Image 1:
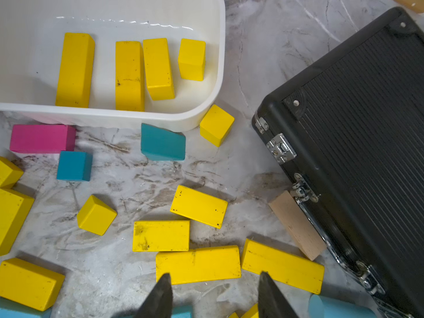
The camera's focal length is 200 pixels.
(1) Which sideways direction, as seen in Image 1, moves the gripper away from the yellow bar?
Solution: left
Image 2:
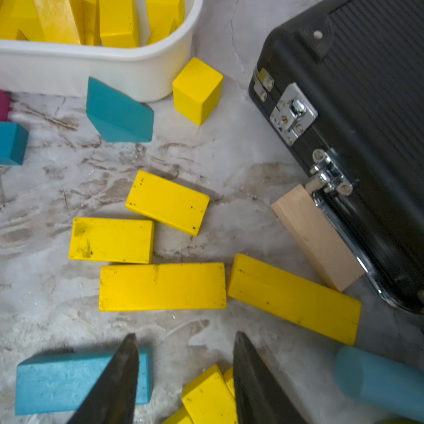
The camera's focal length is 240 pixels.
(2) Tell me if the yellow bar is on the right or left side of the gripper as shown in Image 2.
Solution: right
